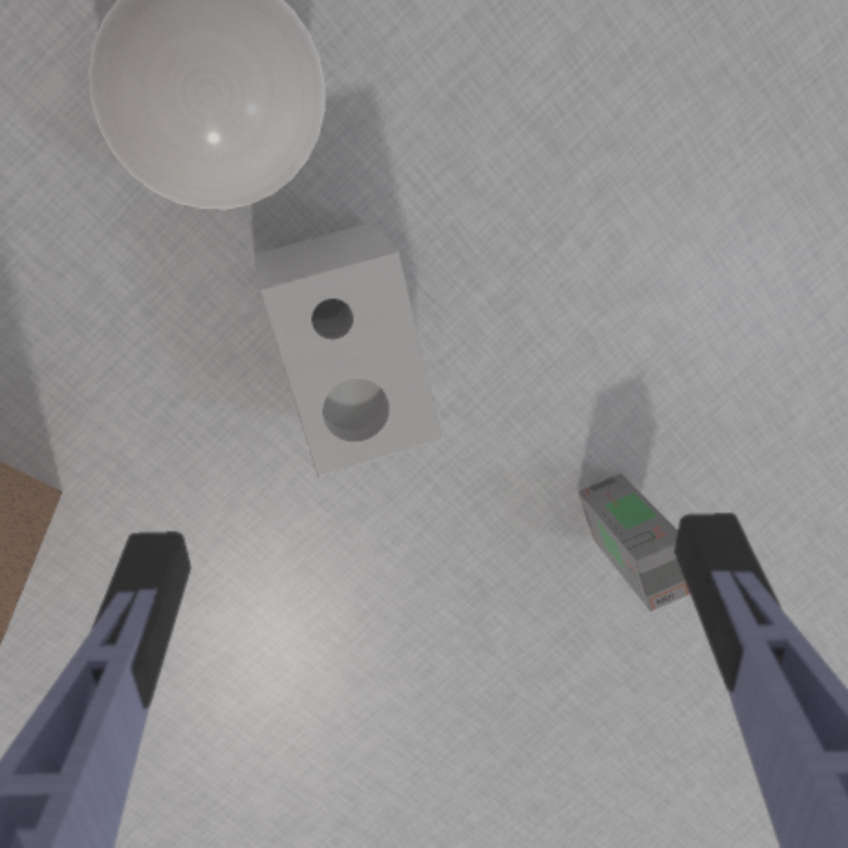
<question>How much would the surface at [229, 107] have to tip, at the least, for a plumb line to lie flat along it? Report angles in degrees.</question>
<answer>80°</answer>
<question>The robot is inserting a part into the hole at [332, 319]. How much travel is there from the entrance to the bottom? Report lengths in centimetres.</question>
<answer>2.5 cm</answer>
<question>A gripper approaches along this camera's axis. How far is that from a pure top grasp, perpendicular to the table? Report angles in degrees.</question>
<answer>25°</answer>
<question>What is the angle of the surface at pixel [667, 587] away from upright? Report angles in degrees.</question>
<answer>90°</answer>
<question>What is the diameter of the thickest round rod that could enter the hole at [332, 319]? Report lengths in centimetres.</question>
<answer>1.3 cm</answer>
